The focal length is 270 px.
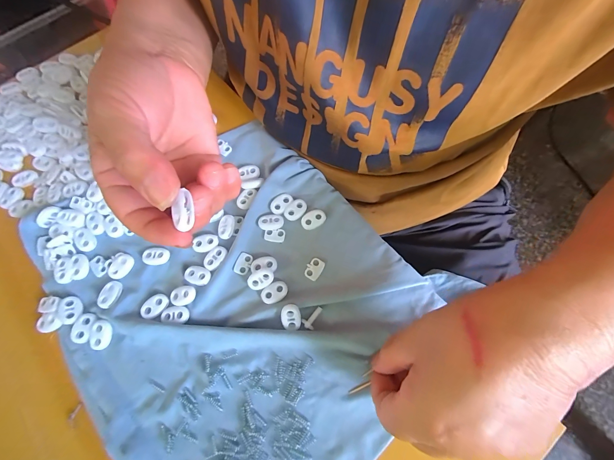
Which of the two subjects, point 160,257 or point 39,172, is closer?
point 160,257

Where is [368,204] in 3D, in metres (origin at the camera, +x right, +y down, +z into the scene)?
(0.063, -0.026, 0.271)

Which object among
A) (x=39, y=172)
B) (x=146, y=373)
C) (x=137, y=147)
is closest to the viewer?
(x=137, y=147)

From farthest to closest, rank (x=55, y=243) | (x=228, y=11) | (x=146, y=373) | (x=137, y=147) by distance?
(x=55, y=243)
(x=146, y=373)
(x=228, y=11)
(x=137, y=147)

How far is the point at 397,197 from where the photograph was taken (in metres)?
0.267

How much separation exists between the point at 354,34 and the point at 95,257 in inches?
10.55

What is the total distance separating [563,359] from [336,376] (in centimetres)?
13.6

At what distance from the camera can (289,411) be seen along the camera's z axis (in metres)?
0.194

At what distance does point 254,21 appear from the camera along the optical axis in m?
0.180

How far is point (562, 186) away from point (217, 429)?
3.798 ft

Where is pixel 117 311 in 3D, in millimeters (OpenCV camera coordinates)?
(-152, 65, 214)

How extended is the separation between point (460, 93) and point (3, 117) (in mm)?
424

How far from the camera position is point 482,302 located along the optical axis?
0.133m

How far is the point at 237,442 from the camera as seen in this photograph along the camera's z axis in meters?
0.190

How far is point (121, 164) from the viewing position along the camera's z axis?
12.6 centimetres

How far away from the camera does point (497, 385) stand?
4.62 inches

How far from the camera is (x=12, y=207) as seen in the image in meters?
0.248

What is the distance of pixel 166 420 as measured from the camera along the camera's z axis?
19.5 centimetres

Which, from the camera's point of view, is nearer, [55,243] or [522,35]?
[522,35]

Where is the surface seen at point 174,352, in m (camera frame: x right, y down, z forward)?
(-0.105, 0.097, 0.210)

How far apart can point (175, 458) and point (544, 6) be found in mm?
343

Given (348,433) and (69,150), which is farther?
(69,150)

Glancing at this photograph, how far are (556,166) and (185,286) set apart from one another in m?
1.173
